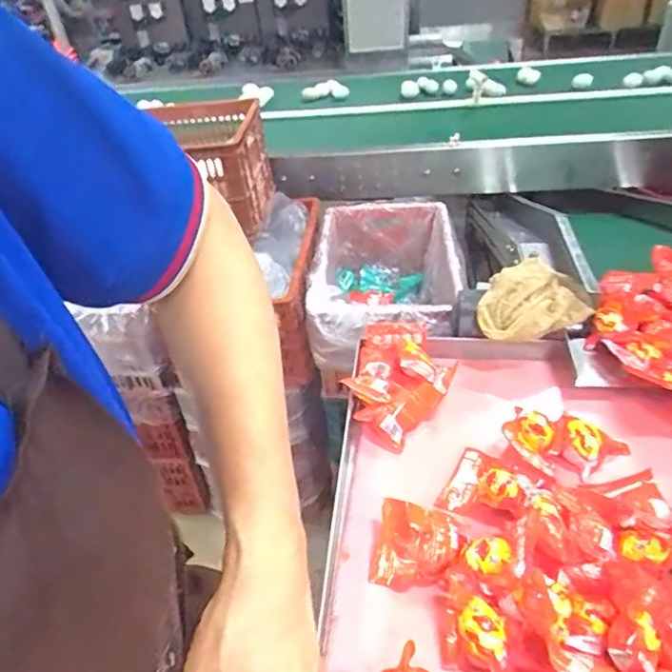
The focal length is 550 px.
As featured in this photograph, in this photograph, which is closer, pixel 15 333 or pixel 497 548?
pixel 15 333

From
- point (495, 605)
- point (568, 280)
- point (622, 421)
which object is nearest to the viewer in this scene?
point (495, 605)

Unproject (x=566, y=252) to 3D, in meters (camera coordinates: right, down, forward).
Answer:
(0.391, -0.141, 0.933)

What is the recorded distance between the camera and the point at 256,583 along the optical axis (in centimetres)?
28.4

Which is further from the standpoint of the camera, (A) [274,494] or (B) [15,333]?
(A) [274,494]

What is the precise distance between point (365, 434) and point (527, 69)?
1.517 metres

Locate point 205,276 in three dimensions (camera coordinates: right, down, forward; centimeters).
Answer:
(-8.3, -3.8, 34.8)

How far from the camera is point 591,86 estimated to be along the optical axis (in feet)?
5.166

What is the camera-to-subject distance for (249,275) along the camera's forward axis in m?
0.352

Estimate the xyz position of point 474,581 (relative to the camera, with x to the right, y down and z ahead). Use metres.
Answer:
(0.149, 0.264, 0.594)

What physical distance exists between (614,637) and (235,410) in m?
0.459

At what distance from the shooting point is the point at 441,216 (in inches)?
53.38

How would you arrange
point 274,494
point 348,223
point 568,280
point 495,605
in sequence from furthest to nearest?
point 348,223 > point 568,280 > point 495,605 > point 274,494

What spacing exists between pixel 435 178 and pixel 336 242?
0.323 meters

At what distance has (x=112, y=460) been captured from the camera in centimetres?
21.9

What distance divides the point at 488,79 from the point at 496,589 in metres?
1.526

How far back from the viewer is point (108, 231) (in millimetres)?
267

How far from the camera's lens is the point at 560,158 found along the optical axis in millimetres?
1343

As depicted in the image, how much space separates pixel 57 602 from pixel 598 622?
1.757 feet

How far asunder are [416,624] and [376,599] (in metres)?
0.053

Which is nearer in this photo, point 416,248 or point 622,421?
point 622,421

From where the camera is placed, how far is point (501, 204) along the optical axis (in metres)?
1.793

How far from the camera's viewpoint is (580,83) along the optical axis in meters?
1.554
